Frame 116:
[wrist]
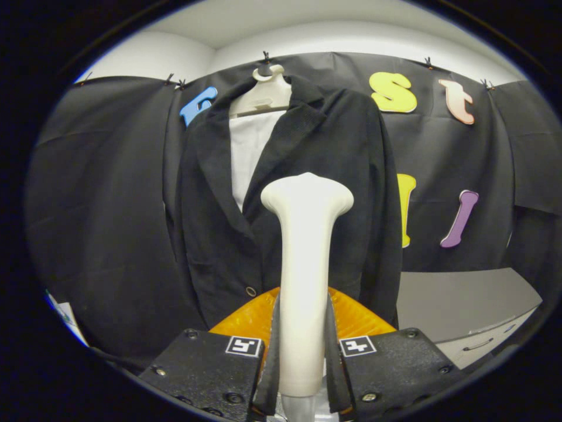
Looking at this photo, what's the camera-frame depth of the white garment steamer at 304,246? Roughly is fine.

127 millimetres

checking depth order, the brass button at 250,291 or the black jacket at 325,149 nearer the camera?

The black jacket

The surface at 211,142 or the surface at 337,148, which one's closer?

The surface at 337,148

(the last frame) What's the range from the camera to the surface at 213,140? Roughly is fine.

310 millimetres

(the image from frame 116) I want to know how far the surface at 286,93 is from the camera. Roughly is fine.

288 millimetres

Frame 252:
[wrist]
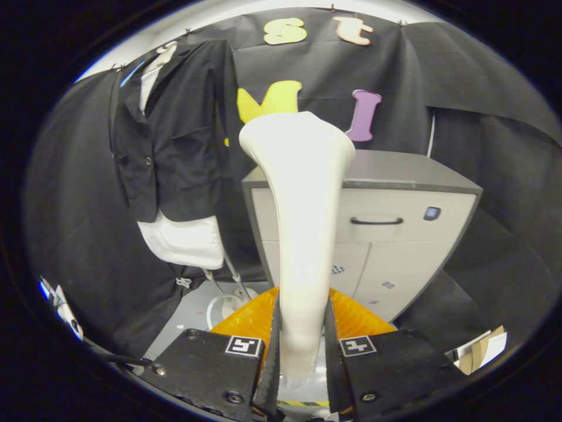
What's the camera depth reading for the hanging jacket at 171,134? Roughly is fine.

364 millimetres

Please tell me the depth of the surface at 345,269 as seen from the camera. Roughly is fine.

434 millimetres

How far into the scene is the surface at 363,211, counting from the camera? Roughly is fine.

333 millimetres

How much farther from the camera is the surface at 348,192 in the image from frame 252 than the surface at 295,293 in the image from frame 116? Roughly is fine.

212 millimetres

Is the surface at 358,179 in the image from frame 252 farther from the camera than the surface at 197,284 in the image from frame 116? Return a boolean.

False

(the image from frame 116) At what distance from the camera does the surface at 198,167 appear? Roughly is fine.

322 millimetres

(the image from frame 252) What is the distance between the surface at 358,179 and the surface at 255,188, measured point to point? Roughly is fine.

193 millimetres

